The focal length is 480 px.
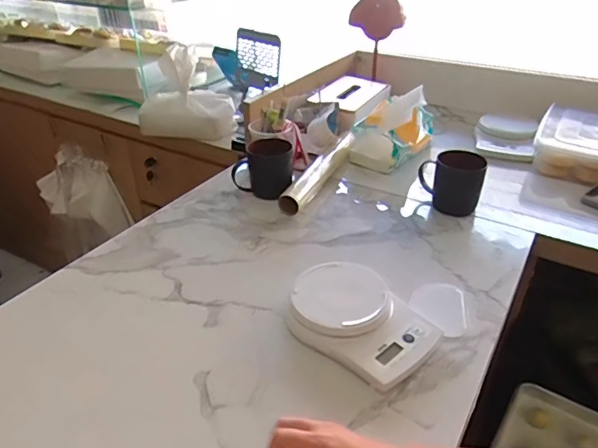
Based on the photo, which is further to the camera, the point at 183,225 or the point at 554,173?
the point at 554,173

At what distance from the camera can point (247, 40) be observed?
1.223 meters

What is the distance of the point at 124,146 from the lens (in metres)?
1.261

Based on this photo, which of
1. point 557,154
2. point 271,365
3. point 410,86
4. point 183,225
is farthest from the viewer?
point 410,86

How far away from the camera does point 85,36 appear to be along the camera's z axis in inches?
57.76

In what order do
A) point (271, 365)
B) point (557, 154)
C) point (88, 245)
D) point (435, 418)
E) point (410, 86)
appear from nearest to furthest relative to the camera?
1. point (435, 418)
2. point (271, 365)
3. point (557, 154)
4. point (410, 86)
5. point (88, 245)

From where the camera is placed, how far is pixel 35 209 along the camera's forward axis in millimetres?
1684

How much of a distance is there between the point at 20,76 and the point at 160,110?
2.112 feet

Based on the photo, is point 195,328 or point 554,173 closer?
point 195,328

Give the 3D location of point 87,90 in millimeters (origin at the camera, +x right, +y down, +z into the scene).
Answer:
(-584, -370, 1317)

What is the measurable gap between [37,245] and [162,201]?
0.841m

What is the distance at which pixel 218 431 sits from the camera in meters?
0.497

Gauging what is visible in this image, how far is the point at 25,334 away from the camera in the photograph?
61.4cm

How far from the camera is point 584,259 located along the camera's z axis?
2.492ft

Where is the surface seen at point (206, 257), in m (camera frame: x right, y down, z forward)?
(-0.147, 0.052, 0.755)

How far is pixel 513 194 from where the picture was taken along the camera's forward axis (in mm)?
967

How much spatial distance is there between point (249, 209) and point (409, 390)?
447 millimetres

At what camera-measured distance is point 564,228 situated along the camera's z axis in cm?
85.2

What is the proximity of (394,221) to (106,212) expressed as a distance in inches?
35.62

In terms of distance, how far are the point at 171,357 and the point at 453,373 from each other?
1.098 feet

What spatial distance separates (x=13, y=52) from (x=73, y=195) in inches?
20.17

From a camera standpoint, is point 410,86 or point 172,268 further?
point 410,86

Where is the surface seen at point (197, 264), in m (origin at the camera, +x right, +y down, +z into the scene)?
(-0.158, 0.064, 0.743)
